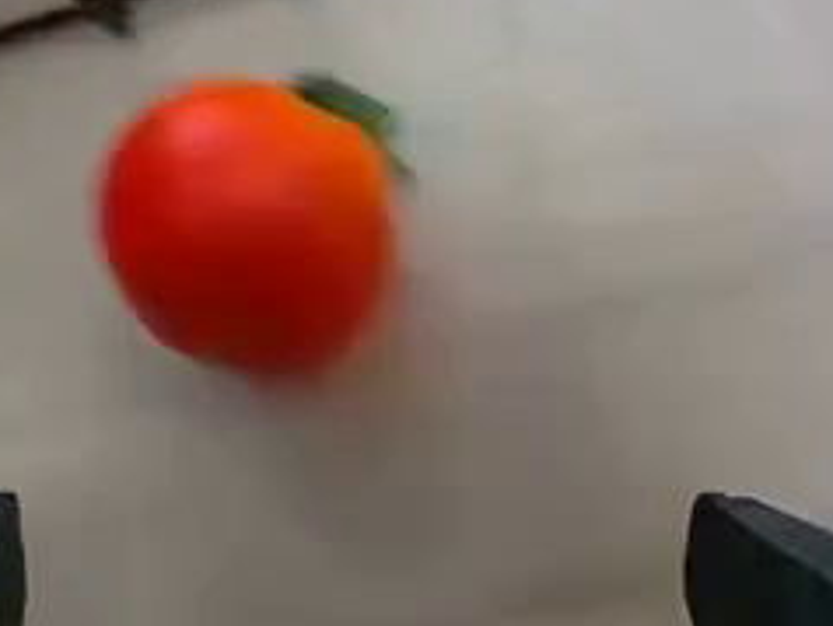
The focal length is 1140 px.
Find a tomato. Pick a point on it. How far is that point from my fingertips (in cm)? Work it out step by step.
Where the fingertips would meet: pixel (364, 541), depth ≈ 11.0 cm
Tomato: pixel (243, 180), depth ≈ 11.7 cm
Forward = object depth - fingertip depth = 11.7 - 11.0 = 0.7 cm
Right of the fingertips ≈ -1.2 cm
Down from the fingertips ≈ -3.6 cm
Total distance = √(forward² + right² + down²) = √(0.7² + (-1.2)² + (-3.6)²) = 3.9 cm
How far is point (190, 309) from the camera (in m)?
0.122
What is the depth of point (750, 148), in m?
0.132
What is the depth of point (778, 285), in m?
0.128
